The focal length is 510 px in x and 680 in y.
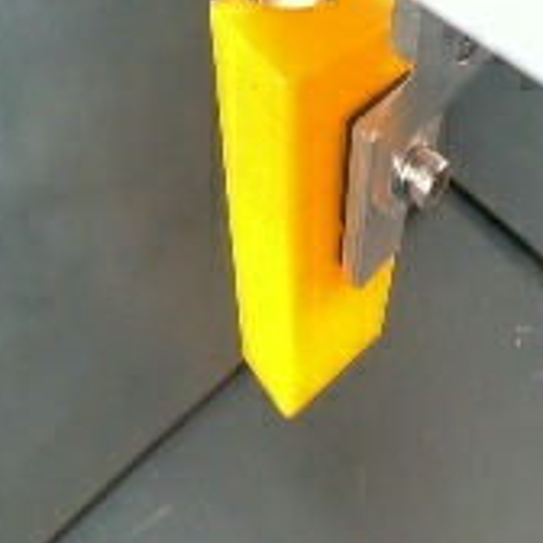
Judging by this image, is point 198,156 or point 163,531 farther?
point 198,156

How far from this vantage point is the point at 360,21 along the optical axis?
112 mm

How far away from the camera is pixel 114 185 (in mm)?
294

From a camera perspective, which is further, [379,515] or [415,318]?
[415,318]

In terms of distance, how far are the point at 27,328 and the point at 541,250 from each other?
1.064 ft

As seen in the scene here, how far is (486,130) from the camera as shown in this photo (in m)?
0.37

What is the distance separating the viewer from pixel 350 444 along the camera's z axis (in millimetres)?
297

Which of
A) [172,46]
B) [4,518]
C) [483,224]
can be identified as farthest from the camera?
[483,224]

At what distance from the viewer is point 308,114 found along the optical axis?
112 millimetres

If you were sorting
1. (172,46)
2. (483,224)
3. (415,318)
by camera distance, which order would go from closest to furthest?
(172,46), (415,318), (483,224)

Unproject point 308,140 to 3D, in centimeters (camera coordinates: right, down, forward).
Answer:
(0.9, -2.2, 11.5)

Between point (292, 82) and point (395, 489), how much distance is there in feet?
0.73

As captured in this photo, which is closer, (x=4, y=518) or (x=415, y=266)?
(x=4, y=518)

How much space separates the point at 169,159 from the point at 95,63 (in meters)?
0.05

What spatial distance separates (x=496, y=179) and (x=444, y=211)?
40 mm

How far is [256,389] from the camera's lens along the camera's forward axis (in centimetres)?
32.3

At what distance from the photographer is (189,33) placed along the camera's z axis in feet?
1.02

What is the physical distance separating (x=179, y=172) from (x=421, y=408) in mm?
182

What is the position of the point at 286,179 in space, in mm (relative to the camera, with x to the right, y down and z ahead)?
(4, -16, 119)

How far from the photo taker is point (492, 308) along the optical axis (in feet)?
1.09

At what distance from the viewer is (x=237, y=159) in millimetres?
132

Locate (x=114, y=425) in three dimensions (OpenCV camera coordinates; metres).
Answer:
(-0.090, 0.067, 0.294)

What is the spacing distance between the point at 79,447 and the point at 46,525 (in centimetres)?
3.6
